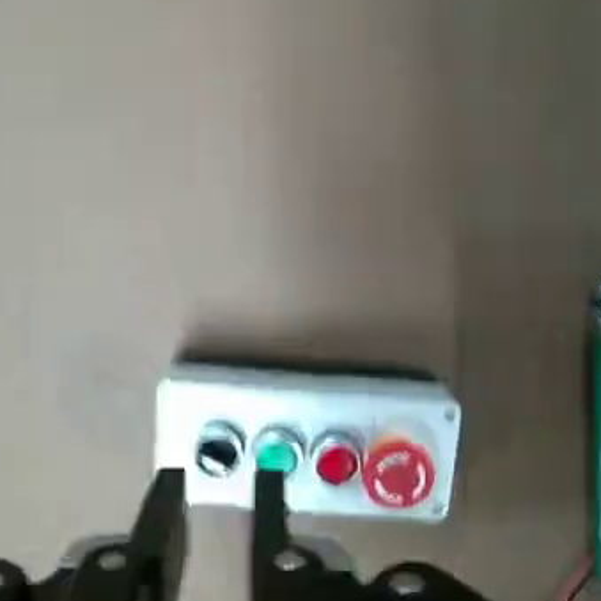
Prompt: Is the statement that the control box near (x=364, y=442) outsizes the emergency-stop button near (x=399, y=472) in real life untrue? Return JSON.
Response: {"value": "no"}

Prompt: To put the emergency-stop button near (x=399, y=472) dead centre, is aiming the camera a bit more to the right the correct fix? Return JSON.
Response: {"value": "yes"}

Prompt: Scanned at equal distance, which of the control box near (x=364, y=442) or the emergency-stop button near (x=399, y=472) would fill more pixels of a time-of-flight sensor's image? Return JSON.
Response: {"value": "the control box"}

